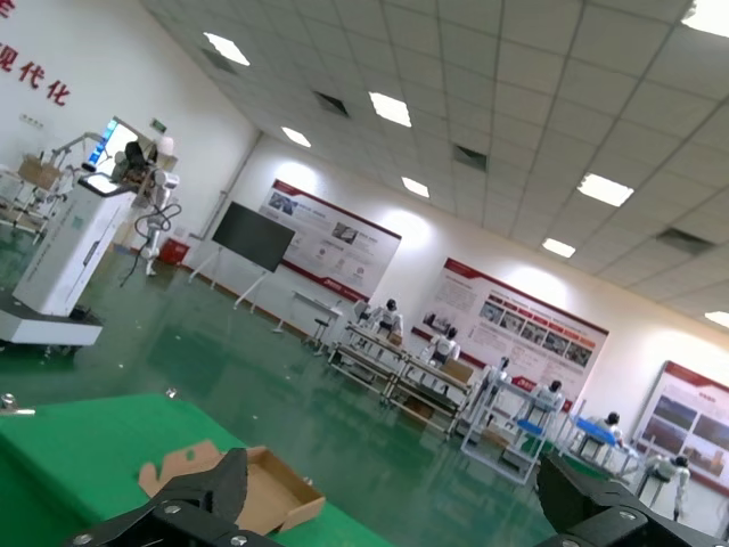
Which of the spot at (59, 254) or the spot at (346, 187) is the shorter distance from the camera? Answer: spot at (59, 254)
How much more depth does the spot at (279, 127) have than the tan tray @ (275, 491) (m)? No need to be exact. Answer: 7.7
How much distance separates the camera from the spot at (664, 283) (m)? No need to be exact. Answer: 6.8
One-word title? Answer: Robotics
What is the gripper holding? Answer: It doesn't appear to be holding anything; its black fingers are wide apart.
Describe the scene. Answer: A tilted view shows a large room with a shiny green floor, white walls and a tiled ceiling with square lights. Red and white posters hang along the wall behind a row of workstations and white robots with dark heads. In the foreground, an open cardboard box sits on a green surface near two black gripper fingers.
